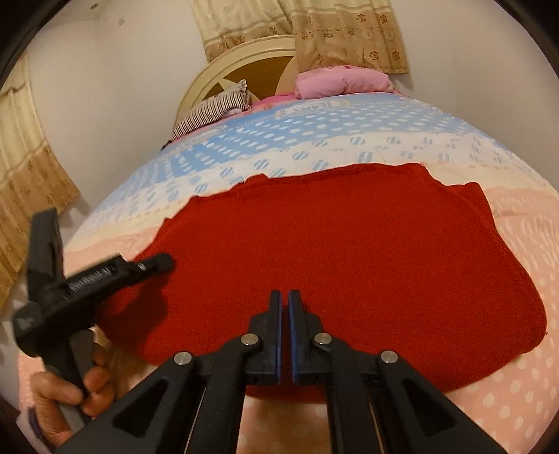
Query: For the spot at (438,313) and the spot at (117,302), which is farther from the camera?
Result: the spot at (117,302)
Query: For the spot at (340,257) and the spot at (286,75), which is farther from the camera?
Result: the spot at (286,75)
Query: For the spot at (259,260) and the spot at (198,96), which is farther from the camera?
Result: the spot at (198,96)
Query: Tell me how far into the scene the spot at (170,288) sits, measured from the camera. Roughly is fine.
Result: approx. 17 centimetres
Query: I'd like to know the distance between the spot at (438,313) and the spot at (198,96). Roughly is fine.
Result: approx. 197 centimetres
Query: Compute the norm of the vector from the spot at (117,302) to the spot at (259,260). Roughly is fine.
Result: approx. 15 centimetres
